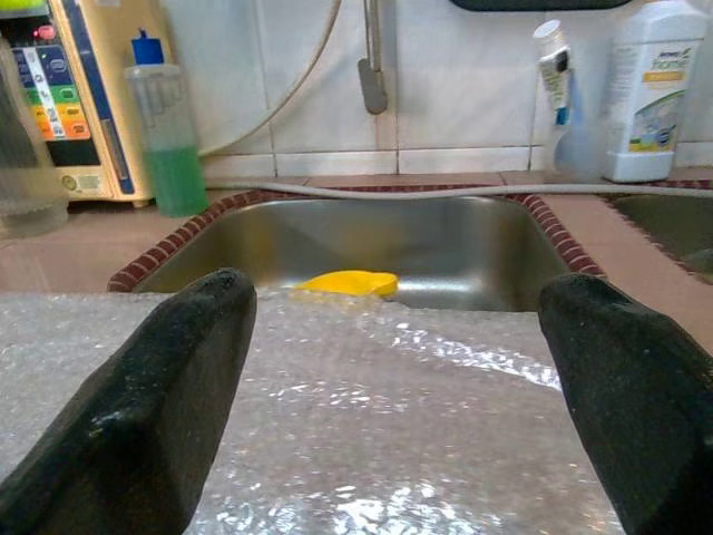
For this photo, is point (x=635, y=249) or point (x=638, y=36) closer to the camera?
(A) point (x=638, y=36)
(B) point (x=635, y=249)
-> (B)
how far between point (x=341, y=118) and point (x=638, y=36)
(A) 17.5 cm
(B) 8.1 cm
(C) 82.9 cm
(D) 38.1 cm
-> (D)
Range to point (x=313, y=224)?
(A) 30.0 cm
(B) 63.5 cm
-> (B)
Is point (x=341, y=118) less than 90 cm from the camera?
(A) Yes
(B) No
-> (A)
How far back from the lens is point (x=586, y=178)?
(A) 54.7 cm
(B) 108.3 cm
-> (A)
does point (x=440, y=467) sit further than 14 cm away from the lens
(A) Yes
(B) No
-> (A)
Between point (x=433, y=352) and point (x=440, y=467), how far is it?
(A) 25.6 cm
(B) 10.9 cm
(C) 7.1 cm
(D) 16.7 cm
-> (C)
